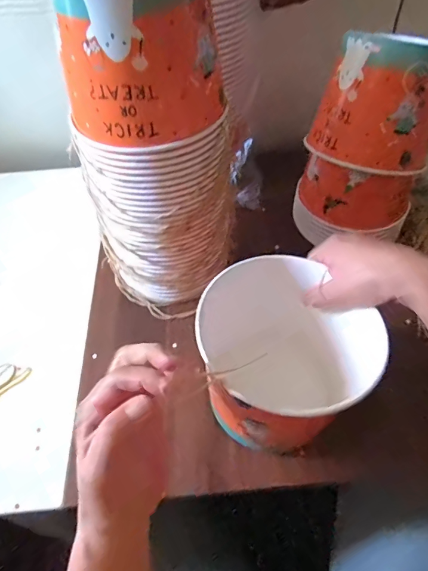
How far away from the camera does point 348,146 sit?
1.553 ft

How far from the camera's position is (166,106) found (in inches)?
13.36

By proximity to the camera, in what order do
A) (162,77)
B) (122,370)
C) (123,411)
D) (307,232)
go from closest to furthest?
(123,411) < (122,370) < (162,77) < (307,232)

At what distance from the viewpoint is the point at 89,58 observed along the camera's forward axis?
0.309 metres

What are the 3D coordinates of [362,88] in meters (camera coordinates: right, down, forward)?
(0.169, -0.225, 0.438)

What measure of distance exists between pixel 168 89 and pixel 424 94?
293mm

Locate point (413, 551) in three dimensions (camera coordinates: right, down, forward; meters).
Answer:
(0.254, 0.337, 0.519)

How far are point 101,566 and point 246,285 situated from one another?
0.328 m

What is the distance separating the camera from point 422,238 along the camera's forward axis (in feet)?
1.936

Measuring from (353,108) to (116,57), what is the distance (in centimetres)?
28.4

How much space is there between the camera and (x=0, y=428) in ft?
1.420

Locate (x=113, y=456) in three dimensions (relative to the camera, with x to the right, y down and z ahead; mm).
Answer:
(-58, 98, 230)

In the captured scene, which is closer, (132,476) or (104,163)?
(132,476)

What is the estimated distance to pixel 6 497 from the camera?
39.6 cm

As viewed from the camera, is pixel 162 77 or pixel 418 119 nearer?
pixel 162 77

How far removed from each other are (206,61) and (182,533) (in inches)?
22.21

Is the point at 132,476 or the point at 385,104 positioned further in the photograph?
the point at 385,104

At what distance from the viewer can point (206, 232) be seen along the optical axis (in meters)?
0.463

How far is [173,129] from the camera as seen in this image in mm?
357

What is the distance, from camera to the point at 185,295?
53.0 centimetres

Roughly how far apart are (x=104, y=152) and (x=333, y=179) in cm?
30.4

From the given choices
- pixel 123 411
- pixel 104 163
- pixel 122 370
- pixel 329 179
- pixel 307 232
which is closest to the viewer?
pixel 123 411

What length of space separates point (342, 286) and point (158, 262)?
0.225 metres
